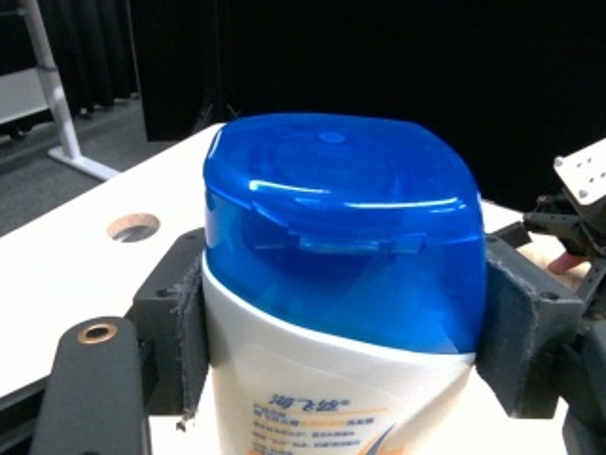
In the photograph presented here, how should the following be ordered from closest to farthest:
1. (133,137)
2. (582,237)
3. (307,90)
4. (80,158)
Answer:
(582,237) < (307,90) < (80,158) < (133,137)

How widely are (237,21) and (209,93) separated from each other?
0.280m

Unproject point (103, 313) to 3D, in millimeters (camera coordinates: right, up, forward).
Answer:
(-151, -65, 307)

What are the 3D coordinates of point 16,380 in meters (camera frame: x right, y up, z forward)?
(-0.186, -0.099, 0.261)

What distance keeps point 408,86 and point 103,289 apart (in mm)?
858

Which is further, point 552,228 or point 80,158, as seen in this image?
point 80,158

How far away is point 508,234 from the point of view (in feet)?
1.225

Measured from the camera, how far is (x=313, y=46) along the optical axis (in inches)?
44.22

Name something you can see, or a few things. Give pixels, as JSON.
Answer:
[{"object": "blue flip cap", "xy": [343, 228]}, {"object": "white bottle", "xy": [315, 399]}]

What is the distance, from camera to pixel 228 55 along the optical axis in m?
1.390

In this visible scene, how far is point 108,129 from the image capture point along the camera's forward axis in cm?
187.4

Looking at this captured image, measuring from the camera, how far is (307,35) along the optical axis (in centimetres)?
112.0

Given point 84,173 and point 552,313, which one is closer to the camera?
point 552,313

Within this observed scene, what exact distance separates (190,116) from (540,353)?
5.329 ft

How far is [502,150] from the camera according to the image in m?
0.877

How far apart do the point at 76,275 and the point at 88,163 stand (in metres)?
1.424

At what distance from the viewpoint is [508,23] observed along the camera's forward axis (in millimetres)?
773

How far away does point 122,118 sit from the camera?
1981mm
